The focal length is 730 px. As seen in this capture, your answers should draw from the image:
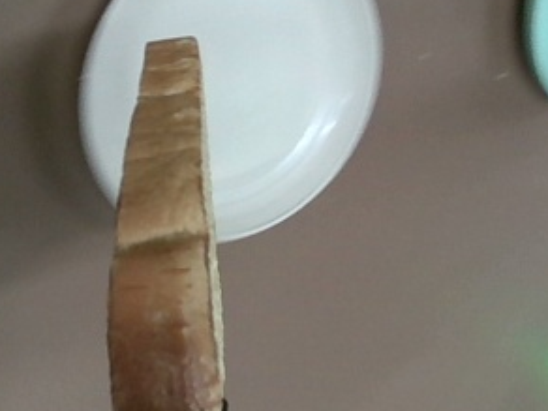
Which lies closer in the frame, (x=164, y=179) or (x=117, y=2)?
(x=164, y=179)

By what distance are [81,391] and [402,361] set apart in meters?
0.309

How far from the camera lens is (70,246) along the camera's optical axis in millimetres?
442

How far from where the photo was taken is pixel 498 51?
583 mm

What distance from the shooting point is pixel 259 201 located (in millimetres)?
488

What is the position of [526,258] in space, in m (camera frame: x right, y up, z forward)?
(0.242, -0.050, 0.723)

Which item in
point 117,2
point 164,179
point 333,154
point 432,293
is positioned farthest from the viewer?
point 432,293

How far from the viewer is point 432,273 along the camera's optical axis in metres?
0.652

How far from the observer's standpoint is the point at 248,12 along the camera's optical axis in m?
0.436

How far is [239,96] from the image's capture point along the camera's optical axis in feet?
1.491

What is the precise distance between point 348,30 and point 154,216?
0.358 meters

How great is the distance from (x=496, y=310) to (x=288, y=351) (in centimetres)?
25.0

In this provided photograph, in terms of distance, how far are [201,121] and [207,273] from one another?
0.165ft

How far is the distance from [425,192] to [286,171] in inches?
6.20

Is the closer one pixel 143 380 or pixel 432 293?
pixel 143 380

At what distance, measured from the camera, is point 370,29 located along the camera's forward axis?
1.556 ft

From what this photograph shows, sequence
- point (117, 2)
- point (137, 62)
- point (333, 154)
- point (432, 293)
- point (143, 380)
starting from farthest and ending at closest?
point (432, 293)
point (333, 154)
point (137, 62)
point (117, 2)
point (143, 380)

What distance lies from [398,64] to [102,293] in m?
0.264

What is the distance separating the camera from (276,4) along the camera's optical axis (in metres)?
0.444

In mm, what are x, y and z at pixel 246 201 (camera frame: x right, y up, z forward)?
(-19, 3, 484)

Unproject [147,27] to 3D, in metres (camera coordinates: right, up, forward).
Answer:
(-0.072, 0.100, 0.401)

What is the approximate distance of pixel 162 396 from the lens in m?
0.128
